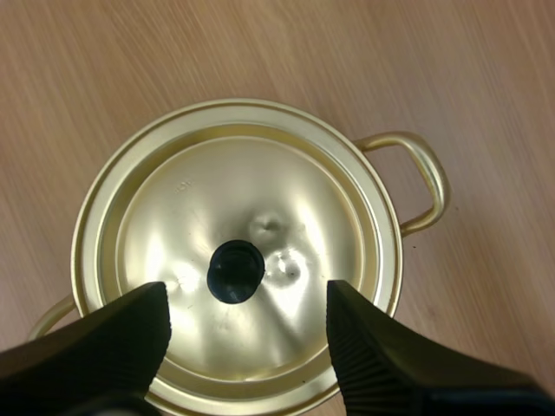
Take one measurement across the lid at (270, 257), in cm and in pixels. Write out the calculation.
True size ≈ 16.9 cm
Edge pixels: (73, 257), (400, 257)
Size in the image = 400 − 73 = 327 px
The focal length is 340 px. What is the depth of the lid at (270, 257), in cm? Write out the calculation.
Depth = focal length × true size / size in the image = 340 × 16.9 / 327 = 17.6 cm
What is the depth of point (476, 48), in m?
0.25
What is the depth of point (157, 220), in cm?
17.5
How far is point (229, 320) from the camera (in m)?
0.17
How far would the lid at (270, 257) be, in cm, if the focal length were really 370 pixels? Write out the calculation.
Depth = focal length × true size / size in the image = 370 × 16.9 / 327 = 19.1 cm
